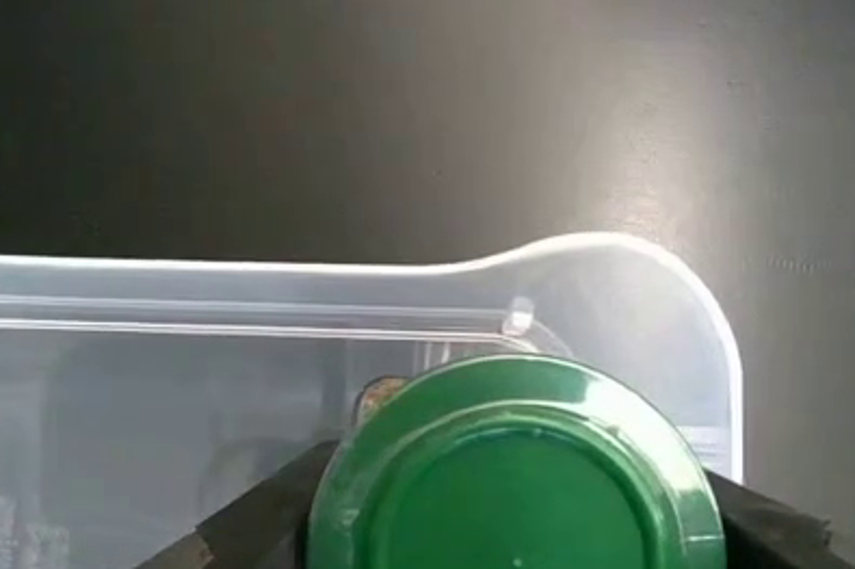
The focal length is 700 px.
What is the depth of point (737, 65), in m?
0.187
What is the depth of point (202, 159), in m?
0.187
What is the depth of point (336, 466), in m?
0.077
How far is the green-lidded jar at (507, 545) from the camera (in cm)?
7.5
